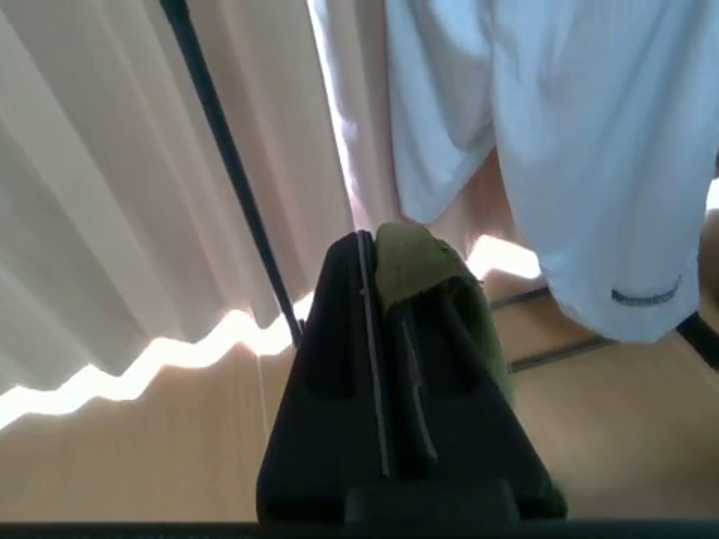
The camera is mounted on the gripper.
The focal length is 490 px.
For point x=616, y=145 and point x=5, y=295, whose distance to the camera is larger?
point x=5, y=295
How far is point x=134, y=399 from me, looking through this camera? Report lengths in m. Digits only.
1.091
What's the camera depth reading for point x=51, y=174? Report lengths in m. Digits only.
0.791
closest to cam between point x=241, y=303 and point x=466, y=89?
point x=466, y=89
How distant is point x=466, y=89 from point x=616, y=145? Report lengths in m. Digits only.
0.220
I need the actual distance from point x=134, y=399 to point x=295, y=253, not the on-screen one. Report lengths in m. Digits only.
0.513
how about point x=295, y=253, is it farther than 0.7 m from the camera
Yes.
